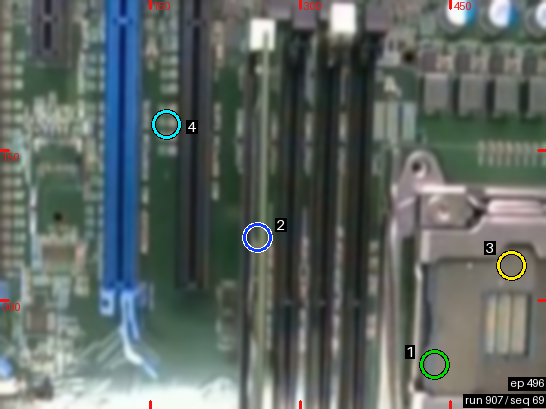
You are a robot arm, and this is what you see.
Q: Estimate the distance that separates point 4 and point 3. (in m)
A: 0.112 meters
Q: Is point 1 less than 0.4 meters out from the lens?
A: yes
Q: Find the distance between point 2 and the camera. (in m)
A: 0.207 meters
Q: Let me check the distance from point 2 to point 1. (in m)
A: 0.066 meters
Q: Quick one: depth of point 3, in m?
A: 0.212 meters
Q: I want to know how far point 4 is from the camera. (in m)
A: 0.205 meters
